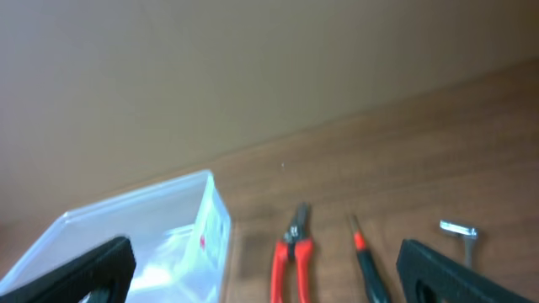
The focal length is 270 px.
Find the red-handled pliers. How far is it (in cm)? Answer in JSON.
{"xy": [295, 247], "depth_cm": 36.2}
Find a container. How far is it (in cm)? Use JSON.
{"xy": [171, 215], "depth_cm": 46.4}
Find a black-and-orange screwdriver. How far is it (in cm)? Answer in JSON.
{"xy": [375, 287], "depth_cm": 27.9}
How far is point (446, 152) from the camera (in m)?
0.42
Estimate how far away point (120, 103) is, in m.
0.60
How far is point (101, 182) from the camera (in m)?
0.73
